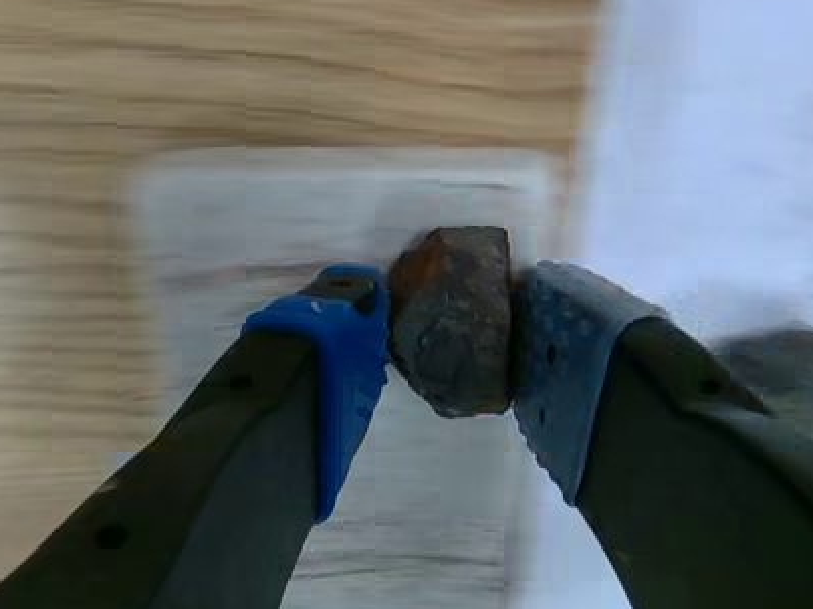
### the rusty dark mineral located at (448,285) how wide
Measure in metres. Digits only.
0.02

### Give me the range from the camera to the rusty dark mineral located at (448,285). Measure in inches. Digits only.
5

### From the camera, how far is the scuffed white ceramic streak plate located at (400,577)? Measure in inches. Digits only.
6

